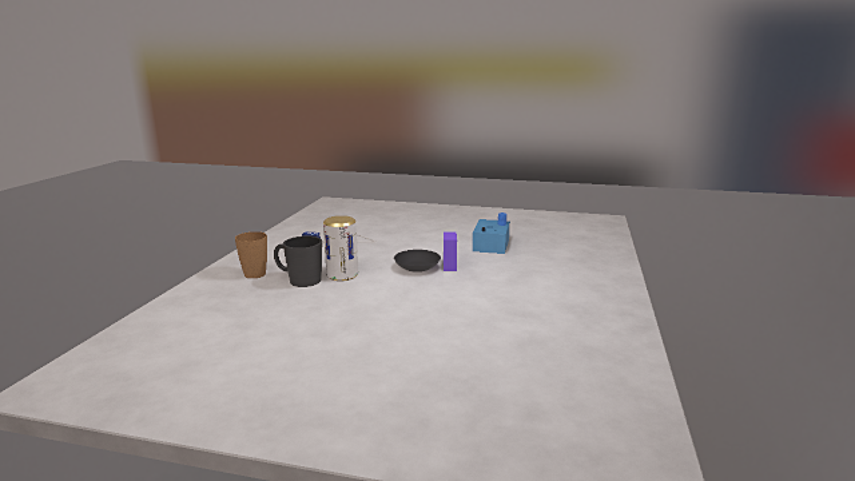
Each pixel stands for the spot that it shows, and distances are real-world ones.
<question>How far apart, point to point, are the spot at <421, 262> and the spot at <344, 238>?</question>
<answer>About 20 cm</answer>
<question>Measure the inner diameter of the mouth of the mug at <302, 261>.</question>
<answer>About 7 cm</answer>
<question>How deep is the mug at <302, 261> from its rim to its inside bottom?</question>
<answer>About 8 cm</answer>
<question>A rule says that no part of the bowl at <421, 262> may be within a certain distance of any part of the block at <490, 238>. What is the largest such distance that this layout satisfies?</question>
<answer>About 11 cm</answer>
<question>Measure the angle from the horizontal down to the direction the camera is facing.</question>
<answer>About 19 deg</answer>
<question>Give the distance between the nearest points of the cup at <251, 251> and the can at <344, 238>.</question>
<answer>About 12 cm</answer>
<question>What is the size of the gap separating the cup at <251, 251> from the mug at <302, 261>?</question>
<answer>About 2 cm</answer>
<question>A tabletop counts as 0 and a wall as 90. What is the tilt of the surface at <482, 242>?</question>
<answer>About 90 deg</answer>
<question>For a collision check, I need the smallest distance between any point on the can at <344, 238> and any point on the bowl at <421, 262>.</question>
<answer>About 8 cm</answer>
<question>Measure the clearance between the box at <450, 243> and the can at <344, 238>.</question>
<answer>About 18 cm</answer>
